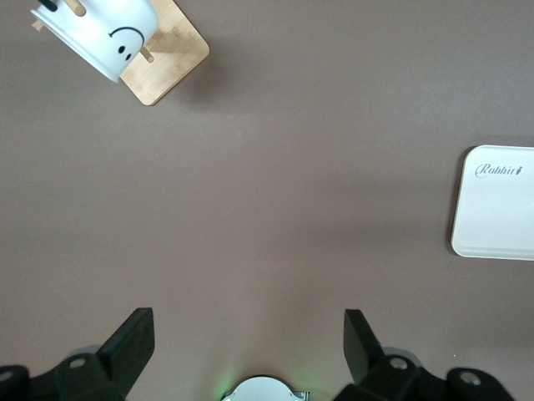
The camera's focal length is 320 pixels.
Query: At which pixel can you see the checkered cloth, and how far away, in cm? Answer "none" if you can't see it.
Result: none
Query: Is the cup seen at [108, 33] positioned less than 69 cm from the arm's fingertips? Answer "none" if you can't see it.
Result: yes
